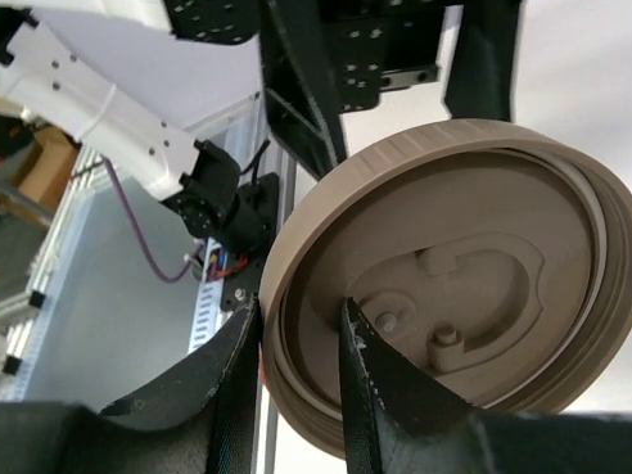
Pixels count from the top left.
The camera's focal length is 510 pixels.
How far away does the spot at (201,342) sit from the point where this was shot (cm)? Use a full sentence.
Along the camera's viewing axis, the spot at (201,342) is 60.7 cm out.

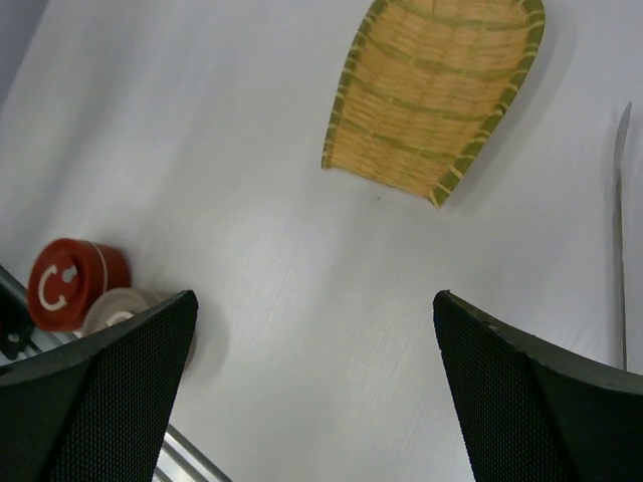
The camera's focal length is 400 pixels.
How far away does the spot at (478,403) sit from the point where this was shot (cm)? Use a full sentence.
Along the camera's viewing axis, the spot at (478,403) is 10.7 cm out.

